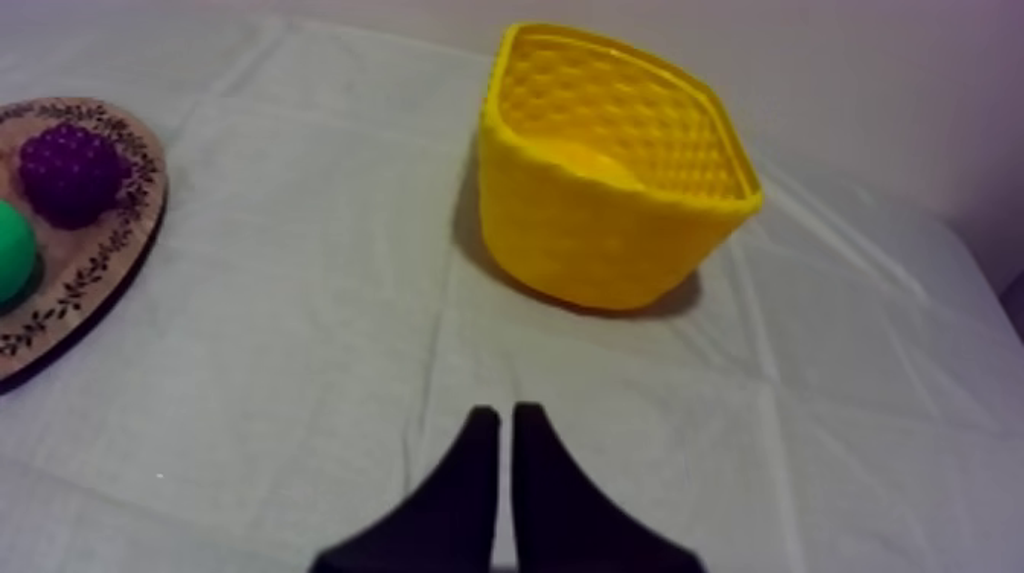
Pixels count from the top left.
Query: Tell me if the yellow basket at [620, 188] is wider than 60 millimeters.
(A) No
(B) Yes
Result: B
